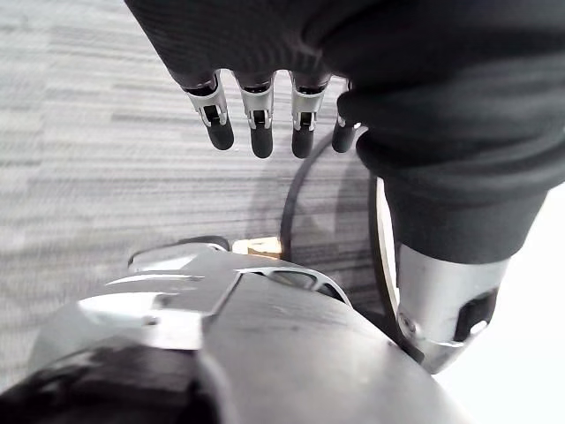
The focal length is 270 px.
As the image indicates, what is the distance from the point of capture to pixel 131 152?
54.1cm

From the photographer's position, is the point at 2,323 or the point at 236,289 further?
the point at 2,323

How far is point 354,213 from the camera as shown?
0.67m

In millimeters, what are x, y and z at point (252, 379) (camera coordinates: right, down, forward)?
(-12, 50, 83)

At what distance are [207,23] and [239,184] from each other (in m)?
0.53

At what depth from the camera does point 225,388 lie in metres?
0.08

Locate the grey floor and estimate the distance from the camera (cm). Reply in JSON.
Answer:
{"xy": [79, 151], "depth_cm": 51.4}

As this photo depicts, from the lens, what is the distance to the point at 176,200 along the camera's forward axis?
0.55m

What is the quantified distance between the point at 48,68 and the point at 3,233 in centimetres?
32.4

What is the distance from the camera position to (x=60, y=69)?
0.52 meters

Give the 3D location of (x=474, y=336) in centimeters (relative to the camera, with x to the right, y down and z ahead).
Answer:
(5.7, 3.6, 8.3)

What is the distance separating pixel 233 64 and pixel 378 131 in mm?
56

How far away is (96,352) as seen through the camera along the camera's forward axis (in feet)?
0.32

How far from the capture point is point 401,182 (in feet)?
0.21

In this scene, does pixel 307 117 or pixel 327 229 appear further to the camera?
pixel 327 229

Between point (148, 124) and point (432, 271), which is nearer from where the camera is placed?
point (432, 271)

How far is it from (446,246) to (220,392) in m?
0.08

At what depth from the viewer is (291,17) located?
6.1 cm
